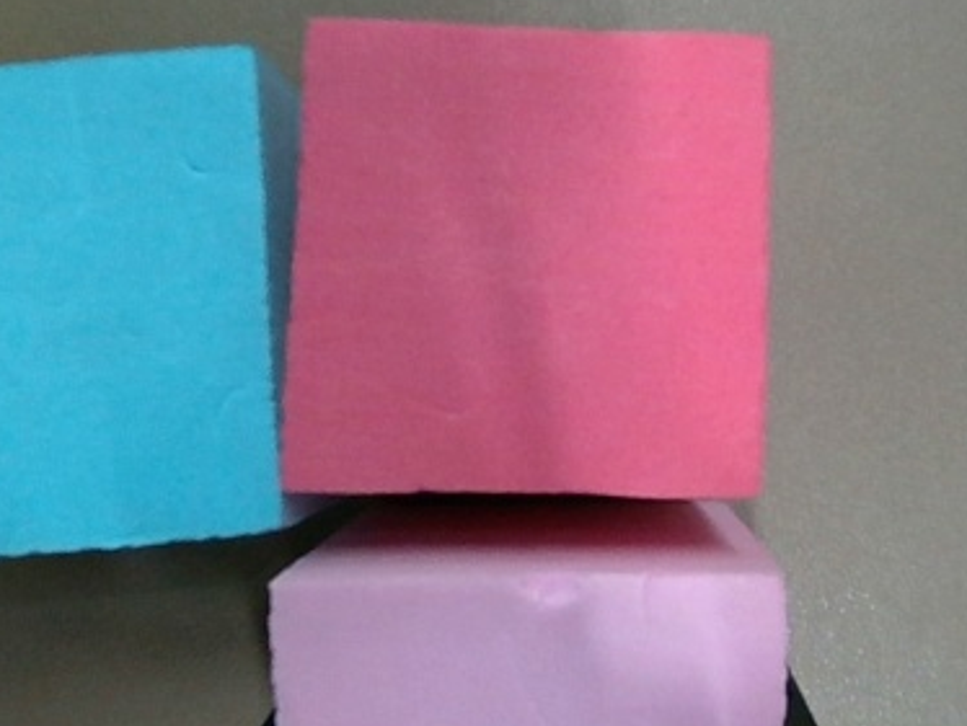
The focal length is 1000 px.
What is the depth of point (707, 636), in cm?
11.4
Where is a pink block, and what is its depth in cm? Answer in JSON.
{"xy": [533, 688], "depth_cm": 11.2}
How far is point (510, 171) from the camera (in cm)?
12.3
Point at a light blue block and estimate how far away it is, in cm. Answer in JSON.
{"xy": [37, 249], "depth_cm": 11.9}
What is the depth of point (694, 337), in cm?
12.3
